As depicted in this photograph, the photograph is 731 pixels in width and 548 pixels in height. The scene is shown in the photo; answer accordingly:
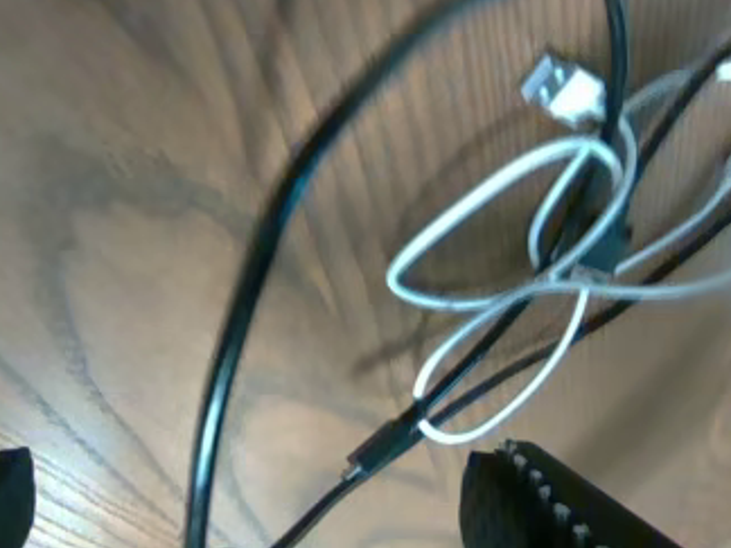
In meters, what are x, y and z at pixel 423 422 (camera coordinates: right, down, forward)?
(0.023, 0.063, 0.326)

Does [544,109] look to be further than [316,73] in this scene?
Yes

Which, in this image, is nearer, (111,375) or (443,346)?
(111,375)

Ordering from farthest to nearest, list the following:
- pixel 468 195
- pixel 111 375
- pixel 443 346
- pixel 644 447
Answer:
1. pixel 644 447
2. pixel 443 346
3. pixel 468 195
4. pixel 111 375

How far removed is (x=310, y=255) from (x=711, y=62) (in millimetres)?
138

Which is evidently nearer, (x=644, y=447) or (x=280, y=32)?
(x=280, y=32)

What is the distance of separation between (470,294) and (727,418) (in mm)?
376

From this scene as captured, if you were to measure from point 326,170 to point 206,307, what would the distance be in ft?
0.170

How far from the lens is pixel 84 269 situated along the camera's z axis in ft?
0.557

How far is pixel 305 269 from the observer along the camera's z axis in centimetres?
21.2

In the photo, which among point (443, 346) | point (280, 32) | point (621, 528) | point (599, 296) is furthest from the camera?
point (599, 296)

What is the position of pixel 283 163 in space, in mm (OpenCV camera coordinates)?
(-21, -27, 178)

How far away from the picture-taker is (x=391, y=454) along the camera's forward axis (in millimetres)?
334

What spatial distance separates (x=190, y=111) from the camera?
15.3 centimetres

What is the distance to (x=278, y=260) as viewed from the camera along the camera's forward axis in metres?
0.203

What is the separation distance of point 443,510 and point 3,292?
0.313 metres

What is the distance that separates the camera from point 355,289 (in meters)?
0.231

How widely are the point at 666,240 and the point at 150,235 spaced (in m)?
0.219

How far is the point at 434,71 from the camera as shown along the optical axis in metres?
0.182

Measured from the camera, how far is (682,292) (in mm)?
358

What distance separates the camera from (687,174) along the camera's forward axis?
11.08 inches

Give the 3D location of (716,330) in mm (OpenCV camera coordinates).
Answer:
(181, 29, 419)

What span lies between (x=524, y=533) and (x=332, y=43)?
10.9 centimetres
